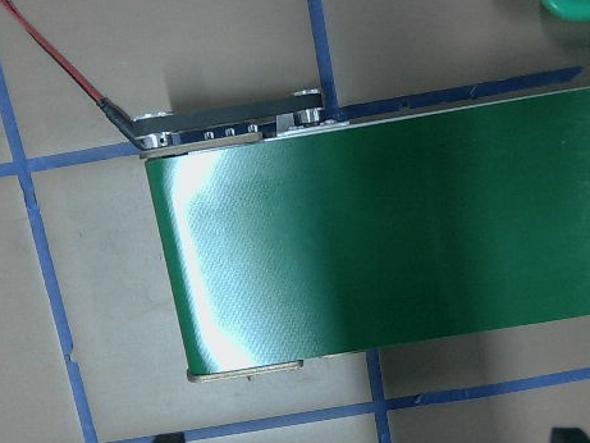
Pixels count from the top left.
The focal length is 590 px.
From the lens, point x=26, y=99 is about 0.45 meters away.
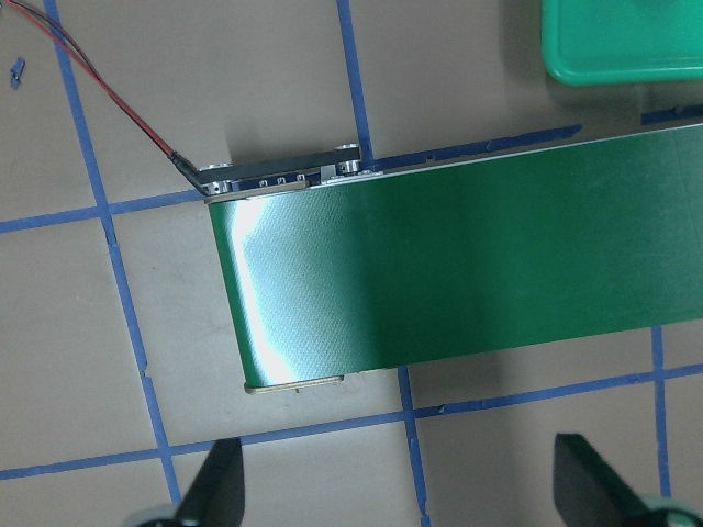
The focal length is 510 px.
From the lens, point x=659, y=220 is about 0.38 meters away.
